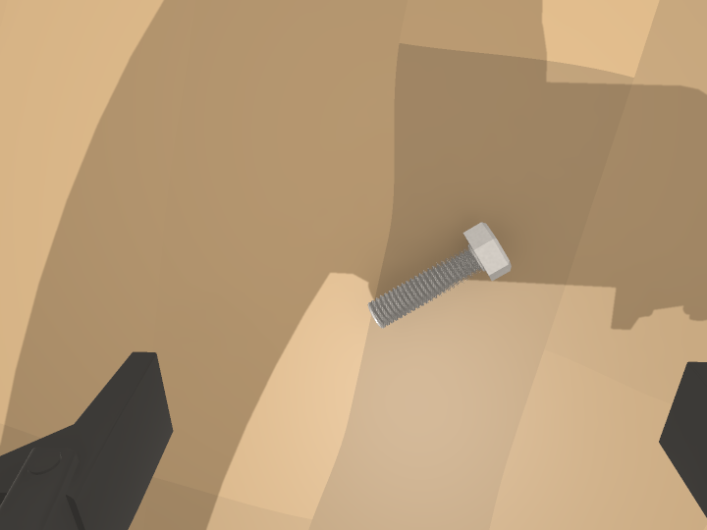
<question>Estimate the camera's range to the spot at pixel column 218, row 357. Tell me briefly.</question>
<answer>I'd estimate 15.1 centimetres.</answer>
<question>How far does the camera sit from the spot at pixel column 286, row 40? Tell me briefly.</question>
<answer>It's about 13.0 centimetres away.</answer>
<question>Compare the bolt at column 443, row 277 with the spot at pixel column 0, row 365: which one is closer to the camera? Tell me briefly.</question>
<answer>It looks like the bolt at column 443, row 277 is nearer.</answer>
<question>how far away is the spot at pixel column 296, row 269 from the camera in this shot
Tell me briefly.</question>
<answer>It's 14.3 centimetres away.</answer>
